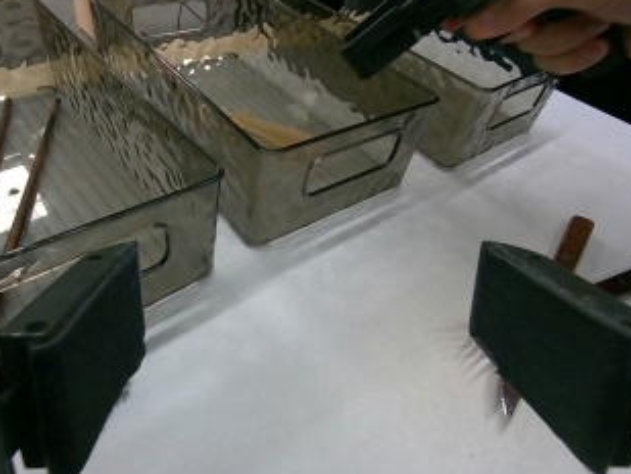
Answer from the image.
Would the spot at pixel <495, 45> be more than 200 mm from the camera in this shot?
Yes

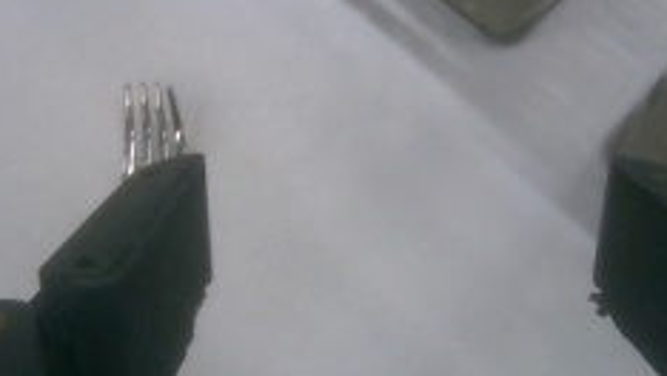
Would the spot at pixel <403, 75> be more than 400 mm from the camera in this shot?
No

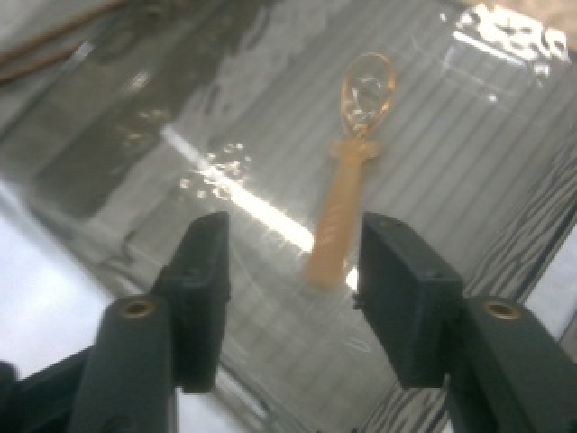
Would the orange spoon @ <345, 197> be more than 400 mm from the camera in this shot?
No

